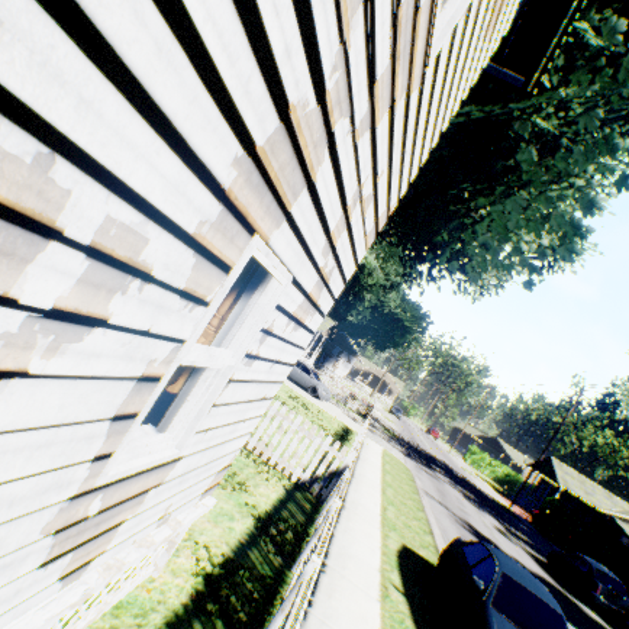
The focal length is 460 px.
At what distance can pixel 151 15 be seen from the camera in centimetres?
123

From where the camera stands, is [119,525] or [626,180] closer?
[119,525]

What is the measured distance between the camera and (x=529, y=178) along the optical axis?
1191cm

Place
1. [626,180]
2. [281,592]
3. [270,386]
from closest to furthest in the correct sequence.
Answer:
[270,386] < [281,592] < [626,180]

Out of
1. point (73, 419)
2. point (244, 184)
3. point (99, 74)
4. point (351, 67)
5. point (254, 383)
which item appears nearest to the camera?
point (99, 74)

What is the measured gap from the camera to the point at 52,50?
1050mm

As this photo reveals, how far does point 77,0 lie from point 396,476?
21705mm

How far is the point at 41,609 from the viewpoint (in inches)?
104

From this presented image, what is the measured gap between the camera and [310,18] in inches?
73.8

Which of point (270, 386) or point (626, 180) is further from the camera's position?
point (626, 180)

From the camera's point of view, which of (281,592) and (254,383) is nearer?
(254,383)

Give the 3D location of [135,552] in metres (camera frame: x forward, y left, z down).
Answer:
(3.59, 1.41, 1.88)

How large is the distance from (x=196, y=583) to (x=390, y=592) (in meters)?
4.43

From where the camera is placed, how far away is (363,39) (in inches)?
94.1

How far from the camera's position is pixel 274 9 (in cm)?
165

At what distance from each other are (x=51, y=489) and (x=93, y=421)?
1.19 ft

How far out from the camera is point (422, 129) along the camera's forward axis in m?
4.66

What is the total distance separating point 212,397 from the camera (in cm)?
342

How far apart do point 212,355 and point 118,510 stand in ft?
3.90

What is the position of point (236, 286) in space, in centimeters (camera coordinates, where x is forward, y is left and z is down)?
(330, 55, -19)

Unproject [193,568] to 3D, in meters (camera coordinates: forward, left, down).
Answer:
(5.77, 1.53, 3.23)

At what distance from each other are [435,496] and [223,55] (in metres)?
24.2

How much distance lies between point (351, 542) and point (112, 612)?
619 cm
